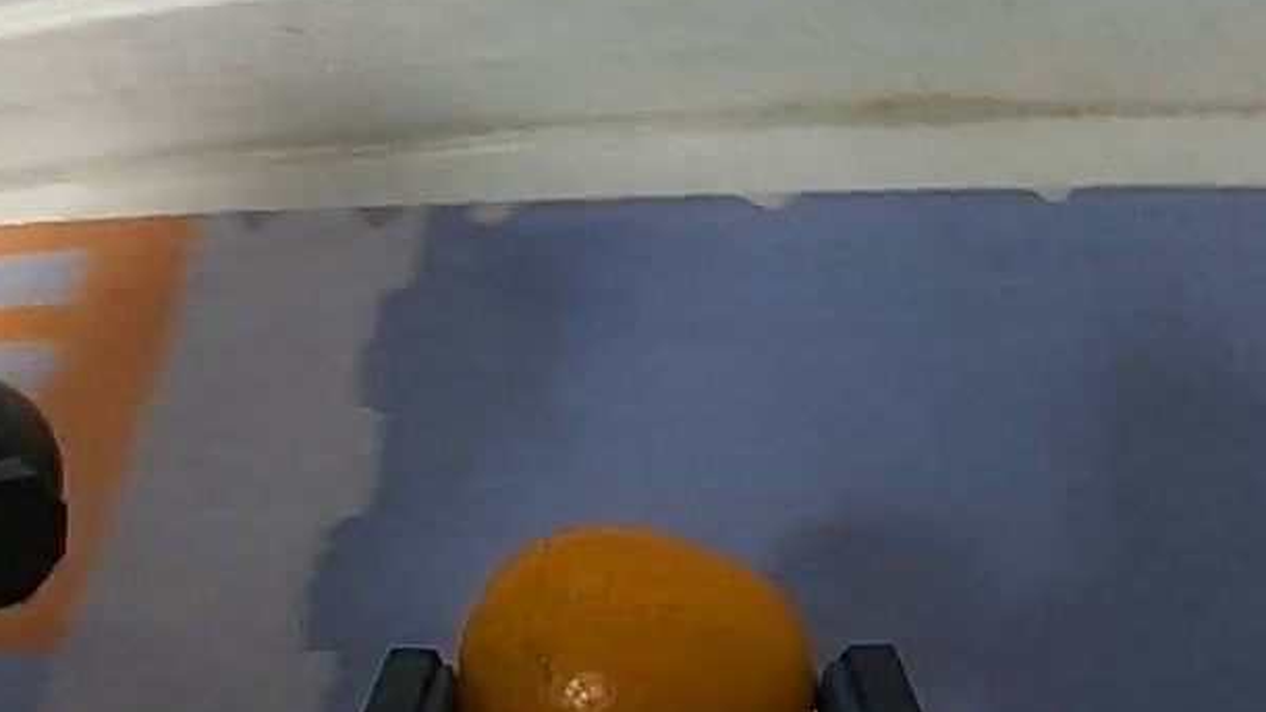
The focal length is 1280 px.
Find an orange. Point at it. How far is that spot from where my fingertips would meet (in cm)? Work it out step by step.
Where the fingertips would meet: pixel (649, 690), depth ≈ 12.9 cm
Orange: pixel (636, 675), depth ≈ 10.9 cm
Ahead = object depth - fingertip depth = 10.9 - 12.9 = -2.0 cm
Right of the fingertips ≈ -0.1 cm
Down from the fingertips ≈ -0.7 cm
Total distance = √(ahead² + right² + down²) = √((-2.0)² + (-0.1)² + (-0.7)²) = 2.1 cm
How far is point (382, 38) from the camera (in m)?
0.265
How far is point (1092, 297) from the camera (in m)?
0.227
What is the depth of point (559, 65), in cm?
26.8
